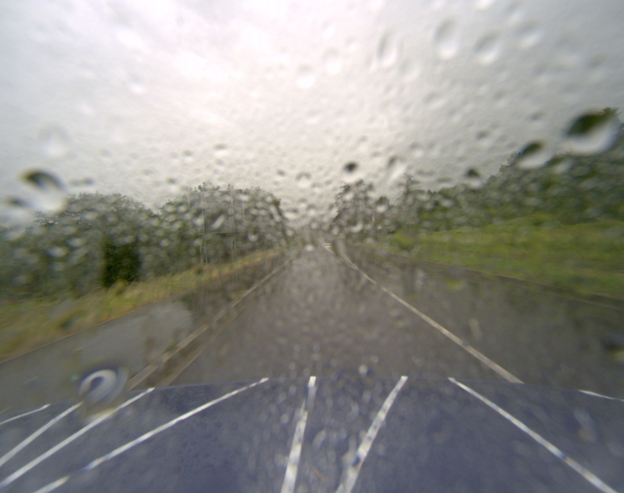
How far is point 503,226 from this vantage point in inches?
1804

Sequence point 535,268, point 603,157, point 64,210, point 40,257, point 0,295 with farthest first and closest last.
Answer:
point 603,157 → point 0,295 → point 64,210 → point 40,257 → point 535,268

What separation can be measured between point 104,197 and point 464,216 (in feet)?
251

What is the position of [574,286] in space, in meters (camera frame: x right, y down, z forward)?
(6.00, 0.91, 6.16)

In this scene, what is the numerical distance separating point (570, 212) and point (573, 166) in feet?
24.4

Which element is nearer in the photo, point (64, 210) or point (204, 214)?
point (204, 214)

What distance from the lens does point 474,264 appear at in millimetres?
10911

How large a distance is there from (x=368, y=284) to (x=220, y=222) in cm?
1241

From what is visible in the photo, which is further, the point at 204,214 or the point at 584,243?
the point at 204,214

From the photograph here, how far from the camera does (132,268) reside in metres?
28.9

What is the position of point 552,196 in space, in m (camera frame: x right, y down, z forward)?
(46.35, -9.63, 51.87)

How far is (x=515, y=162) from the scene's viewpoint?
77865 millimetres

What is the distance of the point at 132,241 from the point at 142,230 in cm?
488

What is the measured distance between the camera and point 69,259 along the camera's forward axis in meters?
24.3

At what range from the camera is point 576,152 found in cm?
4297

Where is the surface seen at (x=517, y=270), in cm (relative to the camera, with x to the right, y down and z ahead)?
(663, 78, 871)

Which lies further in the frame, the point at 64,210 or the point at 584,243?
the point at 64,210

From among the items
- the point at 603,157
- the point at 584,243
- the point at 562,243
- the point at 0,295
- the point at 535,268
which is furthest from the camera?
the point at 603,157

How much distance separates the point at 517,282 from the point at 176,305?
9335mm

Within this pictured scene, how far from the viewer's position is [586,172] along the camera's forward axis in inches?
1640

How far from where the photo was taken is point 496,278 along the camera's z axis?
859cm

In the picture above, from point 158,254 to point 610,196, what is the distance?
6084 cm

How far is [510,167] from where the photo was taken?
7712cm
